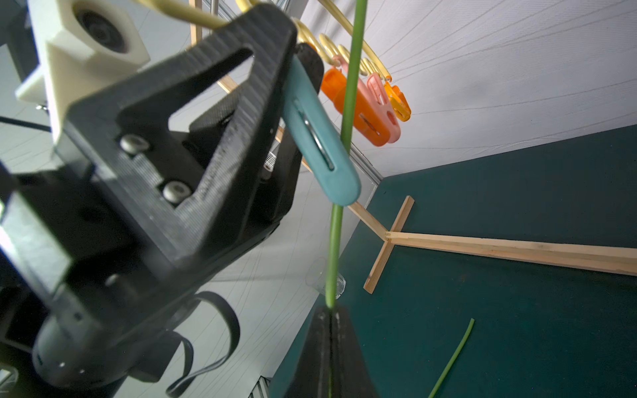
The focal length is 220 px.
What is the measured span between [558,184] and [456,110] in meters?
0.249

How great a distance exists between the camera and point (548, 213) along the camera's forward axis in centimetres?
37.4

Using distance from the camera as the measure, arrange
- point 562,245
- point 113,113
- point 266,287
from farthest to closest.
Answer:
point 266,287 → point 562,245 → point 113,113

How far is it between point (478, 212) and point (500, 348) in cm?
24.5

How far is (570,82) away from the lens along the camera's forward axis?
1.266 ft

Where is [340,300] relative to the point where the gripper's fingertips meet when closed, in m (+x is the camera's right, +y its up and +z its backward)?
(0.041, -0.221, -0.509)

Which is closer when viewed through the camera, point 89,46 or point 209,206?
point 209,206

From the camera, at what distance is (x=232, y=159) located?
7.4 cm

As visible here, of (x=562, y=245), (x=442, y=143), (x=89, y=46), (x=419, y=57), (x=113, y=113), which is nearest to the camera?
(x=113, y=113)

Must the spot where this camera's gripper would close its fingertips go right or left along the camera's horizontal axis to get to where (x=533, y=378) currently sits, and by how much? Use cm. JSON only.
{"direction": "right", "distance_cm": 24.9}

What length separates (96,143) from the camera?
70mm

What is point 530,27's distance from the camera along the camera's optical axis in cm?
37.0

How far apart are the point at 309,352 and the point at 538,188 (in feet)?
1.741

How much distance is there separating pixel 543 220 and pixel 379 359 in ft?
1.203

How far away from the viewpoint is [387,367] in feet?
1.318

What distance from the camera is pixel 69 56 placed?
9.4cm

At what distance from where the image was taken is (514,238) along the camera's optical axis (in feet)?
1.275

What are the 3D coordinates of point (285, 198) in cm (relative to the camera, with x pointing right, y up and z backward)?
(-2.1, -0.2, -11.5)

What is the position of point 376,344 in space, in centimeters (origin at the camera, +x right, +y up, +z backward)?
(10.1, -28.1, -44.6)

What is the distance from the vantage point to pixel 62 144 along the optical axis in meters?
0.072

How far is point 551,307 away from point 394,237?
29.3cm

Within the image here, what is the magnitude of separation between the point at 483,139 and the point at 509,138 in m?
0.050

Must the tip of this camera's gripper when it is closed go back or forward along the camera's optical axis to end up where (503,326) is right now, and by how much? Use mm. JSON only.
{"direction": "forward", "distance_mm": 225}

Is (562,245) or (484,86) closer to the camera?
(562,245)

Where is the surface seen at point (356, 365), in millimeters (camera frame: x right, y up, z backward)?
(9, -45, -63)

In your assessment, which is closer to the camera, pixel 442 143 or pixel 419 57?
pixel 419 57

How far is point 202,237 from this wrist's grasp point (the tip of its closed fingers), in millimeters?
60
